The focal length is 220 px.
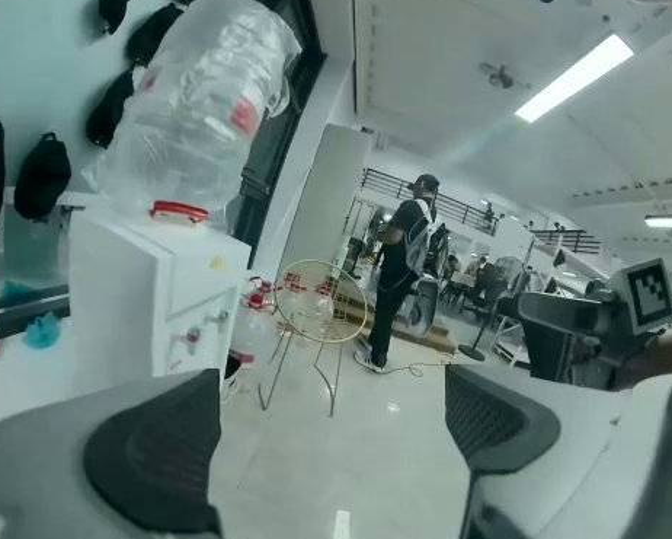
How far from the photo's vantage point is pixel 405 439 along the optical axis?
41.21 inches

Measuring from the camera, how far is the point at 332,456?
2.733ft

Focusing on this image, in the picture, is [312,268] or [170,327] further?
[312,268]

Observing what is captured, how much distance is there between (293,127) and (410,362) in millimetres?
2457

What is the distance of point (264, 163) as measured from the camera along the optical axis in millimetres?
1600

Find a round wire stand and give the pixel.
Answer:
(319,302)

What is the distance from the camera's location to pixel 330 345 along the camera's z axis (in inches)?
73.51

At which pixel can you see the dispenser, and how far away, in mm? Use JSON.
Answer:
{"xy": [149, 299], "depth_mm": 251}

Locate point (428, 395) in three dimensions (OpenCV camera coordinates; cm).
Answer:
(73.4, 100.2, 153.9)

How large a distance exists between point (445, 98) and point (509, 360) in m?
3.85

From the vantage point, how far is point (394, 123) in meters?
2.77

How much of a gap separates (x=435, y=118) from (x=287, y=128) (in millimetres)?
2099

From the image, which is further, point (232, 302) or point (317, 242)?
point (317, 242)

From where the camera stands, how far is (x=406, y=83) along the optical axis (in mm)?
2010

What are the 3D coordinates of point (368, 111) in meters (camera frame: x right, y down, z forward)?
(0.476, -2.282, 2.752)

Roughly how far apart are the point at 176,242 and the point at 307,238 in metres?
1.57

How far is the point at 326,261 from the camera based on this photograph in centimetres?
187.0

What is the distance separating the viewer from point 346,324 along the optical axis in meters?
2.45

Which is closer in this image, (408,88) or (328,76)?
(328,76)
